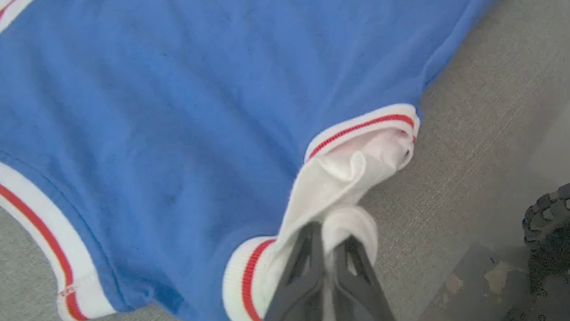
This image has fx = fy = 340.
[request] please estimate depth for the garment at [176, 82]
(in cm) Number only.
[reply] 24.8
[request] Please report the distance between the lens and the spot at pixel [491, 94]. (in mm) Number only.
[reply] 243
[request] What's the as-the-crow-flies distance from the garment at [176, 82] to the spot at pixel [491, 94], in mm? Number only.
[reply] 225
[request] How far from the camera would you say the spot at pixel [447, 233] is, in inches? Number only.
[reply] 7.8
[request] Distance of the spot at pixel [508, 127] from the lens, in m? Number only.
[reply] 0.230
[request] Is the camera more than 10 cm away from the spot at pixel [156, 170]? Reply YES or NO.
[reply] YES
